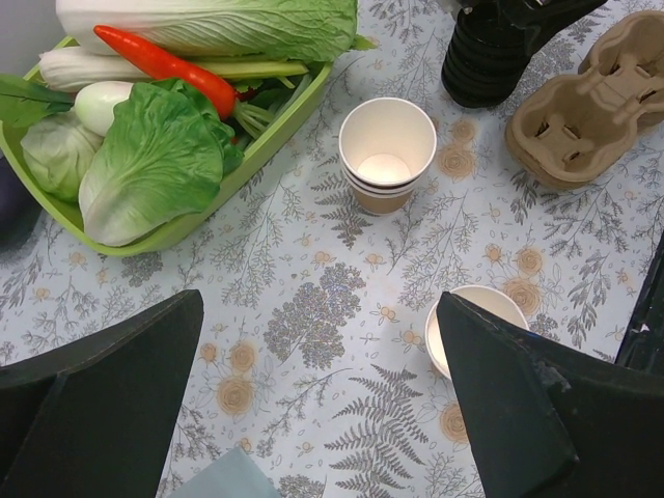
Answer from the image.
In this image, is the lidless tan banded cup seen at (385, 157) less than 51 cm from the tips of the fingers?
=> Yes.
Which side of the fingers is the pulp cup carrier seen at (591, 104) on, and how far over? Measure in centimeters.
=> 28 cm right.
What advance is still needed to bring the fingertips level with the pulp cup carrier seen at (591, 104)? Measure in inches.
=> 12 in.
